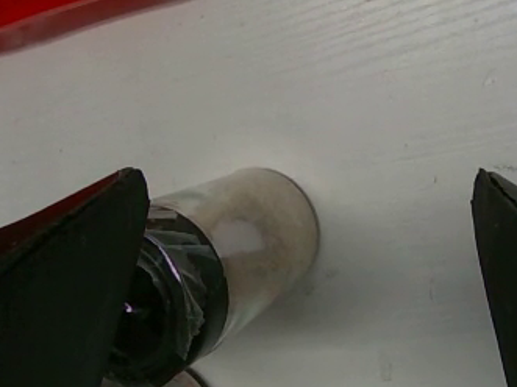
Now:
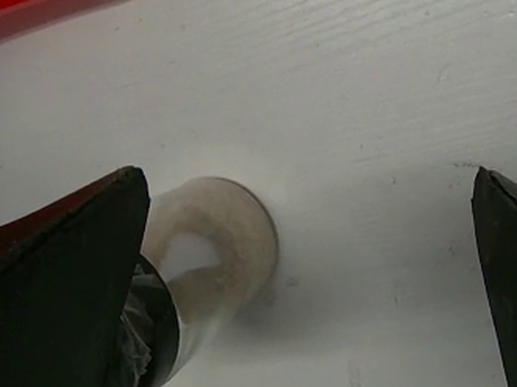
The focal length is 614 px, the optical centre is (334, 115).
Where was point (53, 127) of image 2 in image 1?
[114, 114]
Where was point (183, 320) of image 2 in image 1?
[232, 293]
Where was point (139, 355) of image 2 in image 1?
[194, 316]
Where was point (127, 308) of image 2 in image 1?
[183, 272]
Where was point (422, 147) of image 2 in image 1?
[464, 148]
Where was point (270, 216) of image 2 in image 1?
[314, 208]
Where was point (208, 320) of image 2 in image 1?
[251, 300]
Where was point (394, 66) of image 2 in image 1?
[441, 70]
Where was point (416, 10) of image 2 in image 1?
[465, 17]
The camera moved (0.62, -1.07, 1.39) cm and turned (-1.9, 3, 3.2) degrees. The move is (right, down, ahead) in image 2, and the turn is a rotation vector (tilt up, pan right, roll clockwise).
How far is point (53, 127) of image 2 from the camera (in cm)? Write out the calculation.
Match in image 1: (114, 114)
Lens distortion: small
Corrected for the turn = (114, 114) rotated by (1.9, -3, -3.2) degrees = (77, 107)
Disparity in x = 77 - 53 = 24 px
Pixels from centre = 77 - 334 = -257 px
Depth = (focal length · move right - pixels from centre · move ahead) / disparity = (614 · 0.62 - (-257) · 1.39) / 24 = (380.68 - (-357.23)) / 24 = 737.91 / 24 = 30.7 cm
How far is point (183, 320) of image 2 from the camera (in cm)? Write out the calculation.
Match in image 1: (232, 293)
Lens distortion: small
Corrected for the turn = (232, 293) rotated by (1.9, -3, -3.2) degrees = (209, 279)
Disparity in y = 279 - 320 = -41 px
Pixels from centre = 279 - 115 = 164 px
Depth = (focal length · move down - pixels from centre · move ahead) / disparity = (614 · (-1.07) - 164 · 1.39) / (-41) = (-656.98 - 227.96) / (-41) = -884.94 / (-41) = 21.6 cm
